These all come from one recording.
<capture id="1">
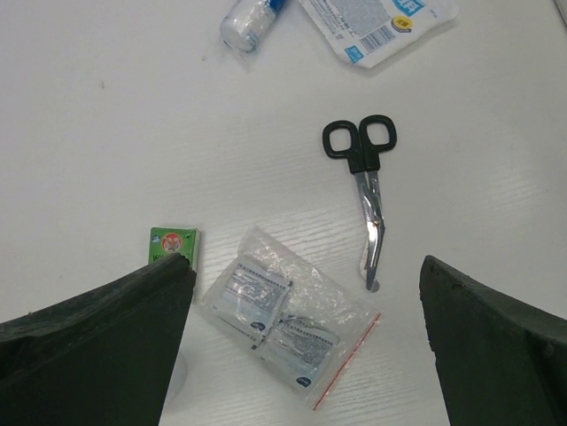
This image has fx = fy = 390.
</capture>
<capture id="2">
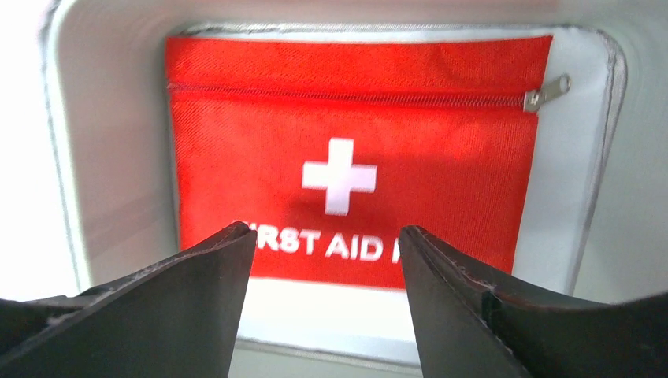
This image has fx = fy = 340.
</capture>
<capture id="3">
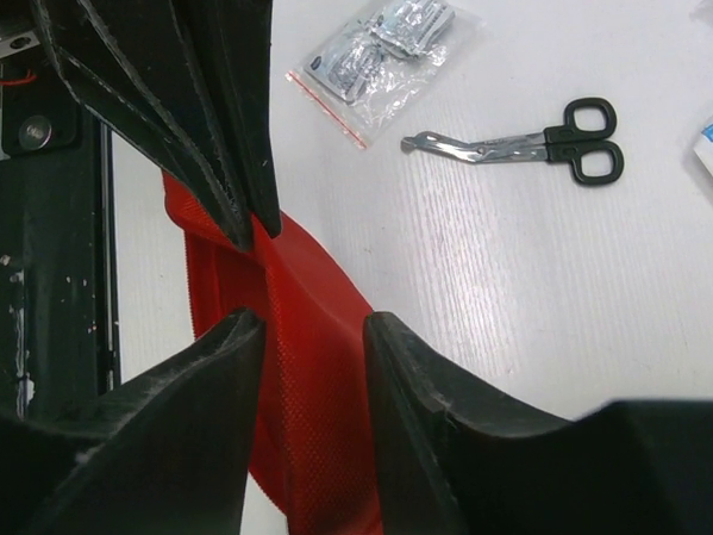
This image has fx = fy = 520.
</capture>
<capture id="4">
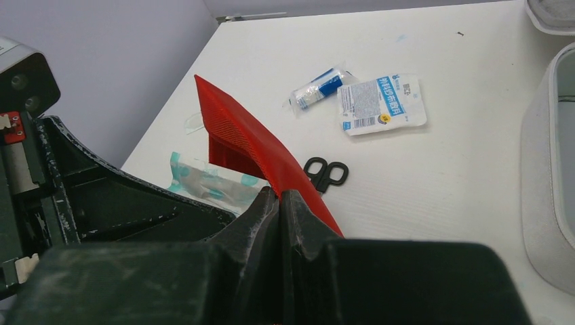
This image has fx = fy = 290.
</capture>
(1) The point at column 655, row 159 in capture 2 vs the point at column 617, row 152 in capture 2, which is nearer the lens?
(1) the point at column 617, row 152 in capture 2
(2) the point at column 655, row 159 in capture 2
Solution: 2
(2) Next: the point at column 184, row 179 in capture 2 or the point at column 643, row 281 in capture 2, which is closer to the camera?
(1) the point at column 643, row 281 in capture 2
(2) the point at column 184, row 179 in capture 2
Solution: 1
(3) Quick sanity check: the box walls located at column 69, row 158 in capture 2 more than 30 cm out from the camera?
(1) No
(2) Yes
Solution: 1
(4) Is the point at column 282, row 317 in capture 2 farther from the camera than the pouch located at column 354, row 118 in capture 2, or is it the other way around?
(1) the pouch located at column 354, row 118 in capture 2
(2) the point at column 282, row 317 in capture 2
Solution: 2
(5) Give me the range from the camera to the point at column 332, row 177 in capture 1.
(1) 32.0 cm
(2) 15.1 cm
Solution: 1
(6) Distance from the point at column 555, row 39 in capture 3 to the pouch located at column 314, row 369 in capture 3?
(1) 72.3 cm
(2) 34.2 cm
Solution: 2
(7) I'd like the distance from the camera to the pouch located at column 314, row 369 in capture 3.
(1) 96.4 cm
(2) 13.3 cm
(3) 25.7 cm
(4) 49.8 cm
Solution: 2
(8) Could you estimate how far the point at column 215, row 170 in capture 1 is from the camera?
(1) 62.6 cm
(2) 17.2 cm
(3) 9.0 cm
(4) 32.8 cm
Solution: 4
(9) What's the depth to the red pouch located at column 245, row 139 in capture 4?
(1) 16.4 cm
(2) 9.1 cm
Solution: 1
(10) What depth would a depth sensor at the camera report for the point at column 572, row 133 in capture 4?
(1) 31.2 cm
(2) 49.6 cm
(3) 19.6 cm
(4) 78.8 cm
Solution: 1
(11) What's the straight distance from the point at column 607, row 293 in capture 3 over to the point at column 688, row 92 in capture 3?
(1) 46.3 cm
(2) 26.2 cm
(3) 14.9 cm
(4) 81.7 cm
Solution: 3
